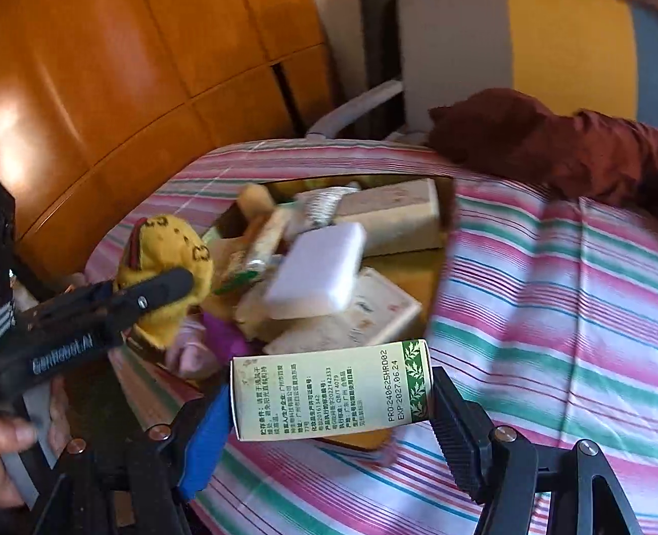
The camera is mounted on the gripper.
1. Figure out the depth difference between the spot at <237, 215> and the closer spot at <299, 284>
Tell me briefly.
Close to 18.6 centimeters.
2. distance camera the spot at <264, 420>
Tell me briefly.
9.2 centimeters from the camera.
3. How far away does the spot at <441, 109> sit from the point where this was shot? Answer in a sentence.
The spot at <441, 109> sits about 60.1 centimeters away.
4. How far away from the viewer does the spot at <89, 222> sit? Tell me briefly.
Around 71.1 centimeters.
